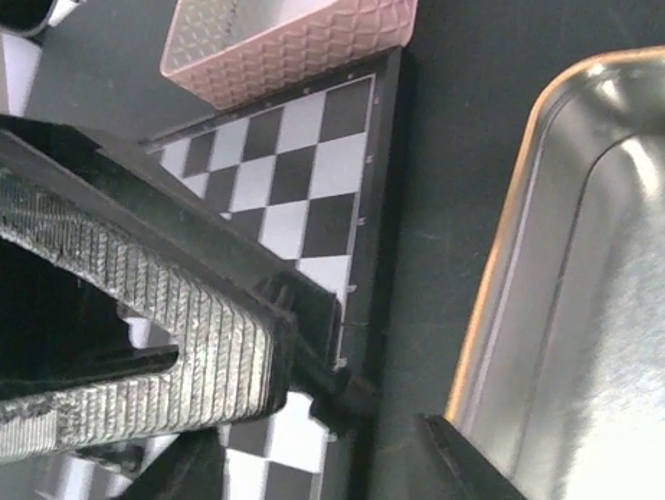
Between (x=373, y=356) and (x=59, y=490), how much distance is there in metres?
0.260

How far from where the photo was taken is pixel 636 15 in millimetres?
223

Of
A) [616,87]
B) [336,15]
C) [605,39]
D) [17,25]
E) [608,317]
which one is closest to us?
[17,25]

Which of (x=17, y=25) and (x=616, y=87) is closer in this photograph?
(x=17, y=25)

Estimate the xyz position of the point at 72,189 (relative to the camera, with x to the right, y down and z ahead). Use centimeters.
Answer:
(-4.0, -0.9, 8.4)

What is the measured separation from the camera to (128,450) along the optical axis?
0.320 meters

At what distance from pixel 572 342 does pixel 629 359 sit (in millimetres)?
19

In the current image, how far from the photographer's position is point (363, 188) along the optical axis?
10.53 inches

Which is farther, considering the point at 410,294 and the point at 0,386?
the point at 410,294

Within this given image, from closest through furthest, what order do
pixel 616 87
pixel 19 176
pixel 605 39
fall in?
pixel 19 176 → pixel 616 87 → pixel 605 39

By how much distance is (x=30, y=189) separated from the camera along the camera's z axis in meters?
0.080

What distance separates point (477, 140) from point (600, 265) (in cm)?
8.0

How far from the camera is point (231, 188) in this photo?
1.106 feet

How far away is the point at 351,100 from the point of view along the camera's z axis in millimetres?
290

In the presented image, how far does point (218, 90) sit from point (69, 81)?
0.384 m

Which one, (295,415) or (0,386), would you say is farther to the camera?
(295,415)

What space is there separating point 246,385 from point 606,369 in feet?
0.501

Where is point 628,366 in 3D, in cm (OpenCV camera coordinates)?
(9.6, 3.8, 18.7)

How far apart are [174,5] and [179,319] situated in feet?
1.685

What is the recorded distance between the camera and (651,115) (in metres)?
0.192

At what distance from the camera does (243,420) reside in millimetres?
82

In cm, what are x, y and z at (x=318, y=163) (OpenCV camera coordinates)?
(-0.7, -4.5, 29.3)

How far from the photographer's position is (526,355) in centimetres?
19.4
